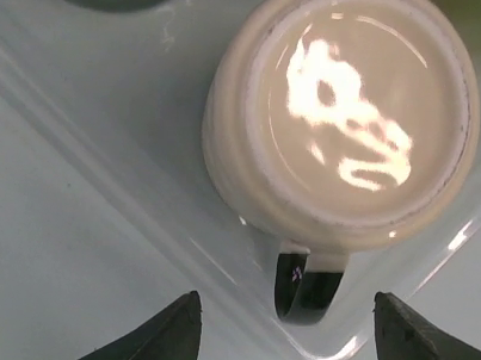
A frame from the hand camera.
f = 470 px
- To pick up the mug seen at column 340, row 130, how wide is it across?
- Approx. 8.8 cm.
- How far away does the tray sit from the point where this was shot?
- Approx. 20.3 cm.
- Could you estimate how far the mug seen at column 340, row 130 is from the camera?
- Approx. 13.8 cm.
